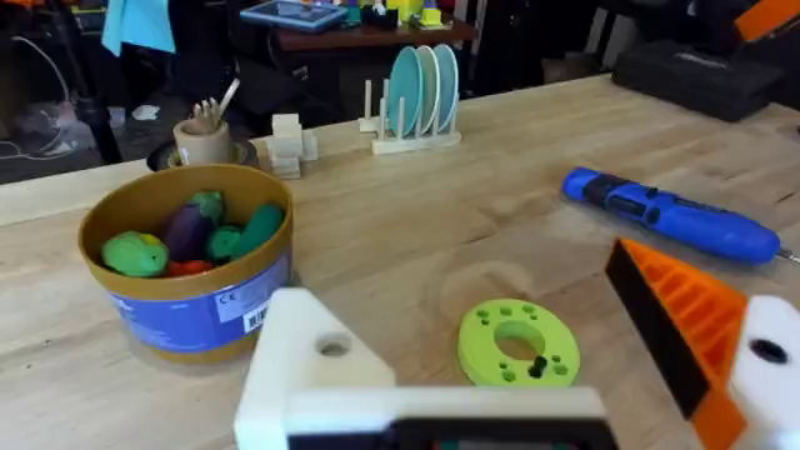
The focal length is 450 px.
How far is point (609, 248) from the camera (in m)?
0.464
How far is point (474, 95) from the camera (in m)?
2.820
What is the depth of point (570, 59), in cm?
232.5
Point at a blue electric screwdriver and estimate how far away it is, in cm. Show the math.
Location: (701, 225)
Endpoints: (676, 239), (687, 200)
Span in the image = sqrt((687 - 676)**2 + (239 - 200)**2) = 41 px
Actual span ~ 4.0 cm
Distance from the camera = focal length * actual span / span in the image = 450 * 4.0 / 41 = 43.9 cm
